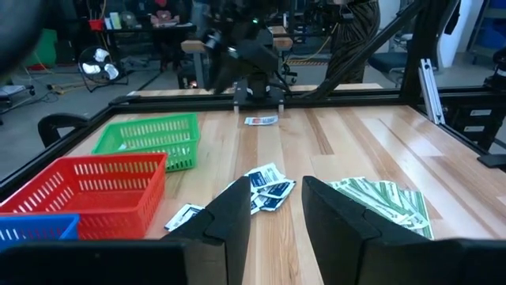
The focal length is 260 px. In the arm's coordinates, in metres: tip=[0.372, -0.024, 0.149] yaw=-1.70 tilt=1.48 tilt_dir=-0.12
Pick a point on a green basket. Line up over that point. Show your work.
Green basket: at (164, 134)
Where the gripper would land: below the image
Gap right in the image ≈ -0.190 m
Gap up in the image ≈ 0.345 m
Image right, in the arm's axes = (cos(yaw), sin(yaw)) = (cos(-1.70), sin(-1.70)) = (-0.129, -0.992)
Image up, in the arm's axes = (-sin(yaw), cos(yaw)) = (0.992, -0.129)
Move = gap right × image right + gap up × image up = -0.190 × (-0.129, -0.992) + 0.345 × (0.992, -0.129) = (0.367, 0.144) m
New position = tip + move = (0.372, -0.024) + (0.367, 0.144) = (0.739, 0.120) m
Length of the move = √(0.367² + 0.144²) = 0.394 m
Lined up before the move (within 0.02 m)? 0.394 ≥ 0.02, so no
